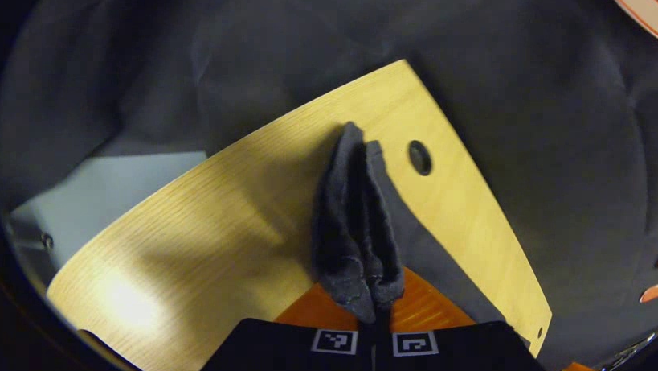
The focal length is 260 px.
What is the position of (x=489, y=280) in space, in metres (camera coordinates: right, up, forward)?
(0.272, -0.206, 0.366)

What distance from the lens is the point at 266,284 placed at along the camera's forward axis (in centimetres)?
18.2

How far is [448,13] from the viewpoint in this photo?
0.955 ft

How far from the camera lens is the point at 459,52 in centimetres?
33.6

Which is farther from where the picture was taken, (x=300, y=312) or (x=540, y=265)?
(x=540, y=265)

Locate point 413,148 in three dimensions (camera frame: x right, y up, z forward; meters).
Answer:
(0.119, 0.058, 0.345)

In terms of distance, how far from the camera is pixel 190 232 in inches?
6.50

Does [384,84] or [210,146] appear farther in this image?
[210,146]

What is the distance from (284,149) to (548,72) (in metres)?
0.395

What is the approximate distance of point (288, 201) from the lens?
0.712ft

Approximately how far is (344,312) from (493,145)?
0.465 metres

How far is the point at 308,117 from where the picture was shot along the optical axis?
0.260 meters

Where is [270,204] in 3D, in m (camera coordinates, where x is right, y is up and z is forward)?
(-0.048, -0.018, 0.207)

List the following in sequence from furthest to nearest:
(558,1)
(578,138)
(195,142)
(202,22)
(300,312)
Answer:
(195,142), (202,22), (578,138), (558,1), (300,312)

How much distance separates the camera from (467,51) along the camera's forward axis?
326mm

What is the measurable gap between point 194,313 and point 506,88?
51.3 cm

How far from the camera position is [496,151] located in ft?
1.360

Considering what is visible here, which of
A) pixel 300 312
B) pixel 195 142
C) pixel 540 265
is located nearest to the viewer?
pixel 300 312

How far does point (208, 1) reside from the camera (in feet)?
1.064

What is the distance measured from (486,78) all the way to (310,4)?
0.356 metres

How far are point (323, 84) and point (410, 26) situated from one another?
242mm

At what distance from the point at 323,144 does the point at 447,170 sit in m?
0.236

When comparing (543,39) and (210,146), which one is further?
(210,146)
